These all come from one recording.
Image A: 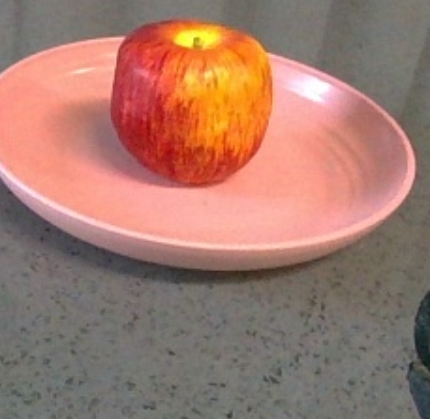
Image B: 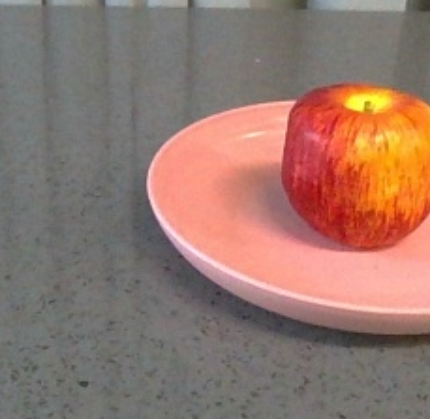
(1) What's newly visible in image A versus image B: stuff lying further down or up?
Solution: down
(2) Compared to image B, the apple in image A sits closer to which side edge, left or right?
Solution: left
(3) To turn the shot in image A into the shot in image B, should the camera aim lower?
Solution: no
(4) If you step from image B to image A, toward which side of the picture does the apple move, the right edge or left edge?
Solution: left edge
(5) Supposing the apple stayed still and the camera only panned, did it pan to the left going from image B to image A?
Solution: no
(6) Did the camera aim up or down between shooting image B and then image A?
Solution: down
